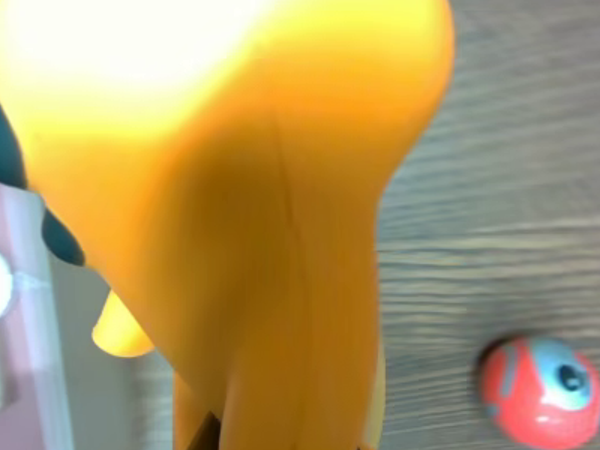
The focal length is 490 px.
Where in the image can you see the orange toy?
(243, 188)

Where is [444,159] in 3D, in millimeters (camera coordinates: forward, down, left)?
(297, -39, -86)

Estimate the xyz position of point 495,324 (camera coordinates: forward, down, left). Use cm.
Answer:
(29.9, 6.0, -11.7)

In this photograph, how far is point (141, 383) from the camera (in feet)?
0.984

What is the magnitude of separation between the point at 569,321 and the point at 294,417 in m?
0.288

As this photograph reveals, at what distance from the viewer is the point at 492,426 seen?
30.0 cm

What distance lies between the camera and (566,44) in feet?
0.970

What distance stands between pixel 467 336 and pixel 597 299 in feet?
0.262

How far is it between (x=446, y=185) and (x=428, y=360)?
0.350 ft

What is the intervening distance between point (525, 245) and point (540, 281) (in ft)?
0.077

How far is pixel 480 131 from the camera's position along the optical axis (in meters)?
0.297

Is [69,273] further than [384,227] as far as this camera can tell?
No

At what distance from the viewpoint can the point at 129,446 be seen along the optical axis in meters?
0.288

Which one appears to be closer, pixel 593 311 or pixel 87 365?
pixel 87 365

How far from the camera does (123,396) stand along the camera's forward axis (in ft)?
0.937

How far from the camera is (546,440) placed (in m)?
0.250

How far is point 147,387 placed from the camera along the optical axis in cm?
30.0
